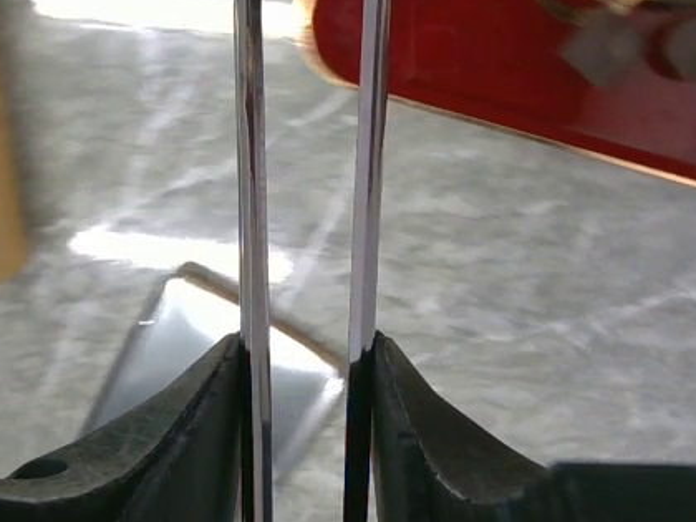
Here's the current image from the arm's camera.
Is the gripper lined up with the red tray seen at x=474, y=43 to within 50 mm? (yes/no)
no

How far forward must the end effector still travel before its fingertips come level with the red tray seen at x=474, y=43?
Still 0.200 m.

